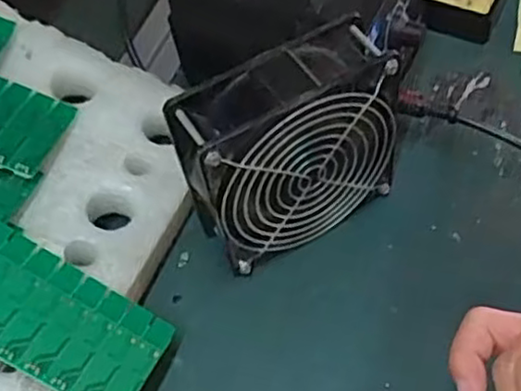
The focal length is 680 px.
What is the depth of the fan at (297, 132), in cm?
39.1
